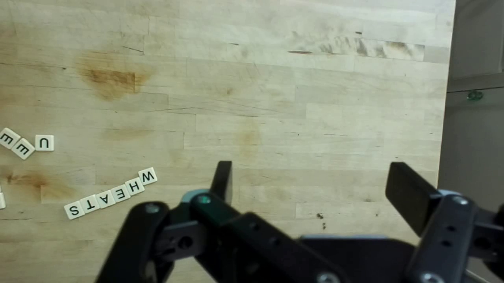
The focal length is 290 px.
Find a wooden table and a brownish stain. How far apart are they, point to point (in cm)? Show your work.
Wooden table: pixel (237, 63), depth ~ 37.8 cm
Brownish stain: pixel (111, 74), depth ~ 35.0 cm
Difference in the image plane ~ 15.3 cm
Depth difference = 37.8 - 35.0 = 2.8 cm
Total distance = sqrt(difference in the image plane**2 + depth difference**2) = sqrt(15.3**2 + 2.8**2) = 15.6 cm
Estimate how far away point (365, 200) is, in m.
0.428
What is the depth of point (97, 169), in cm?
35.5
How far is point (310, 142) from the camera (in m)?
0.405
